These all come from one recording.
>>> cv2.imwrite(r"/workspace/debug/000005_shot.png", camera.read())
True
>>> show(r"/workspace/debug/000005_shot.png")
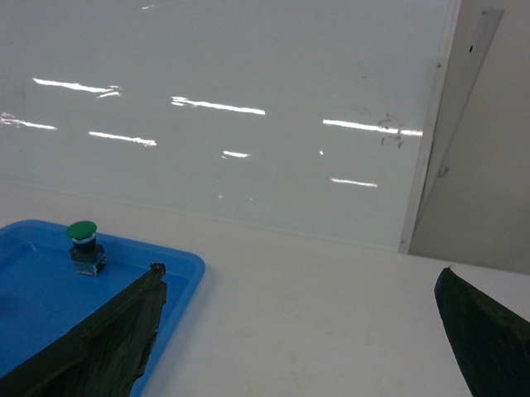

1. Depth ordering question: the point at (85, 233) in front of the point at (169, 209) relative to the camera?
yes
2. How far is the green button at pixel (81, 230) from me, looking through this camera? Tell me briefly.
44.0 cm from the camera.
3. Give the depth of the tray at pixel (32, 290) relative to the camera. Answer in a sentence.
It's about 44.3 cm away.
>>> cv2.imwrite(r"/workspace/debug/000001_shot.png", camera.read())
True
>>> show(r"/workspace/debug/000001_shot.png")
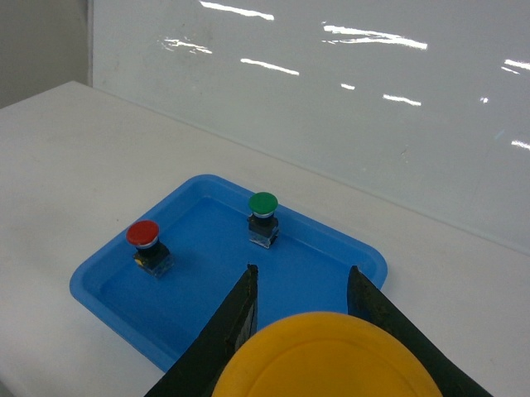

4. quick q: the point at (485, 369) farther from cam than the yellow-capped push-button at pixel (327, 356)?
yes
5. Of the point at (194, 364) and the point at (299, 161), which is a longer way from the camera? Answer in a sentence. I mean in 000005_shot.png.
The point at (299, 161) is further.
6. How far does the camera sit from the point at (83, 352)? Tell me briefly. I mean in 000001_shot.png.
36.4 cm, roughly.
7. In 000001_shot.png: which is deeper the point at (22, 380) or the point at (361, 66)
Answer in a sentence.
That's the point at (361, 66).
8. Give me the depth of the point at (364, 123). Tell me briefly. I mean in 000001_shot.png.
53.6 cm, roughly.
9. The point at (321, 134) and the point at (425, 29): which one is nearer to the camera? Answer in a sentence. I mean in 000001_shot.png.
Pretty sure it's the point at (425, 29).
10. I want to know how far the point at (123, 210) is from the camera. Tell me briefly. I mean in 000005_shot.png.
About 62.2 cm.
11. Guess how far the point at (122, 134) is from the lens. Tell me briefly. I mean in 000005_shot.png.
About 63.4 cm from the camera.
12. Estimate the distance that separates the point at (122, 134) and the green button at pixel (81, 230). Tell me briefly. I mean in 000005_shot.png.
Just about 26.1 cm.
